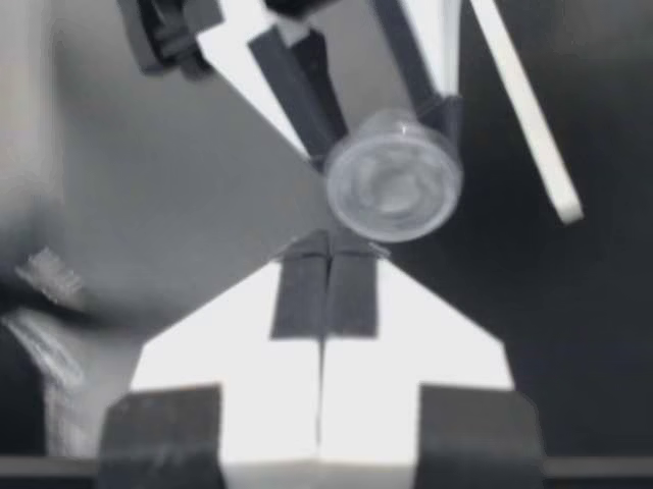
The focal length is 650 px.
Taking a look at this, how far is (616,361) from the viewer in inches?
9.35

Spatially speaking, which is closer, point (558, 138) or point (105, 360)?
point (558, 138)

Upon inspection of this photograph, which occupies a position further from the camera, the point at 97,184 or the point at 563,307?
the point at 97,184

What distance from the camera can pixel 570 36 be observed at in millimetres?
285

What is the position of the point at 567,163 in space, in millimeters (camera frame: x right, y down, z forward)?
(101, -37, 268)

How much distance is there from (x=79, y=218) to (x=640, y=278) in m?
0.34

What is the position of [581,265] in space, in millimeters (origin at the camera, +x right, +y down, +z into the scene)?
(100, 4, 253)

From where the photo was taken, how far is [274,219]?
13.30 inches

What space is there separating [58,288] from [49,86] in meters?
0.17

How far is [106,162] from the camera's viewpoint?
428 millimetres

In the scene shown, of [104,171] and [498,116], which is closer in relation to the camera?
[498,116]

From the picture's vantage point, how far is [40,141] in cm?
48.2

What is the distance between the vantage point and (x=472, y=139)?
0.29m

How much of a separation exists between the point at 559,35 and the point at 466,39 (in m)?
0.04

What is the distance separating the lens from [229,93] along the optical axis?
0.39 m

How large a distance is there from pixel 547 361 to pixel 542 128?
3.92 inches

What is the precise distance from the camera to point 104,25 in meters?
0.47

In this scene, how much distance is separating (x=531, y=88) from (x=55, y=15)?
0.39 m

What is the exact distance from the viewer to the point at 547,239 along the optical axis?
263 mm

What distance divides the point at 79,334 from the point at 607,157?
30.5 cm

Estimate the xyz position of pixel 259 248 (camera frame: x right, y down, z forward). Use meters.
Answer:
(-0.033, -0.003, 0.338)
